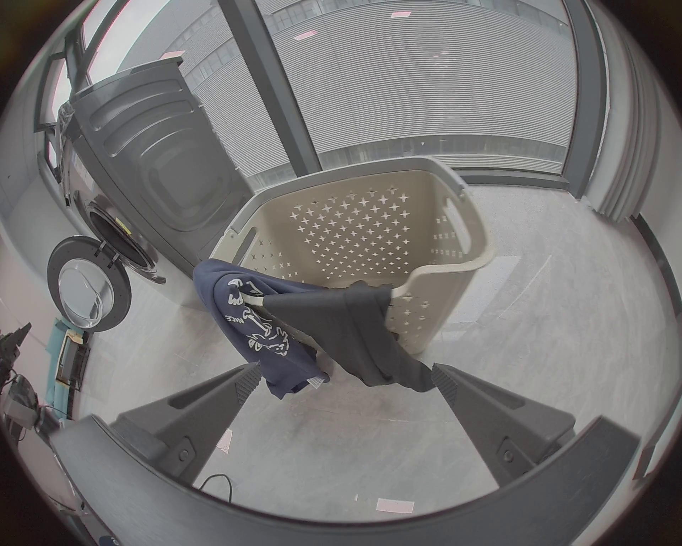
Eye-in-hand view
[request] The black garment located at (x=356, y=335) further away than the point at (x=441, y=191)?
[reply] no
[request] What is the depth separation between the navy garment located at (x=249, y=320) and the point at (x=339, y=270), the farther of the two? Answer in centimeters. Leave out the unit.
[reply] 34.5
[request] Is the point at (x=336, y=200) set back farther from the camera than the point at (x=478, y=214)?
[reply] yes
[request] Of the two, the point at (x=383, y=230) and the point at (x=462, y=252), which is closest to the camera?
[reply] point at (x=462, y=252)
